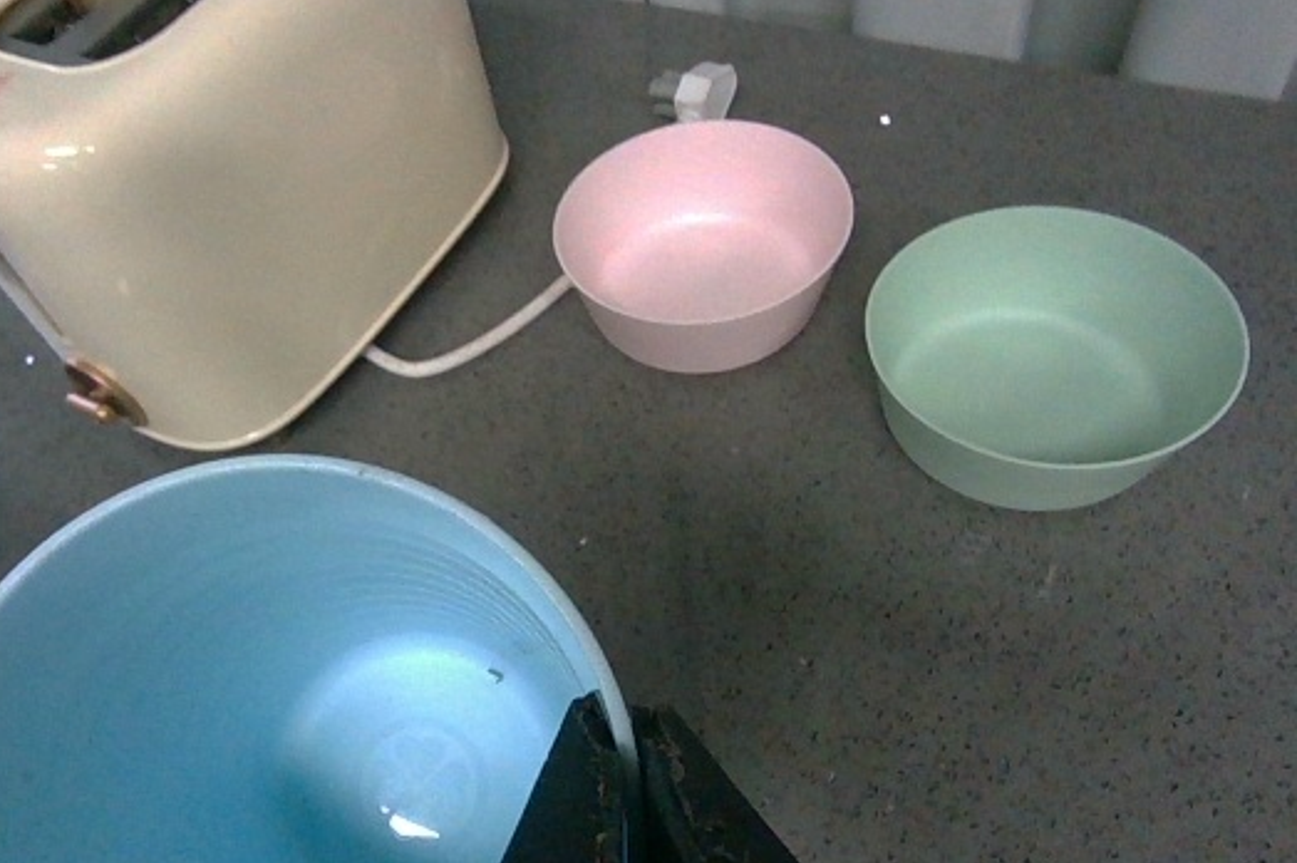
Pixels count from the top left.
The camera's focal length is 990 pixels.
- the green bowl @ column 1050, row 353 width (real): 11.7 centimetres
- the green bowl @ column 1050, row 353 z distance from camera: 37.0 centimetres
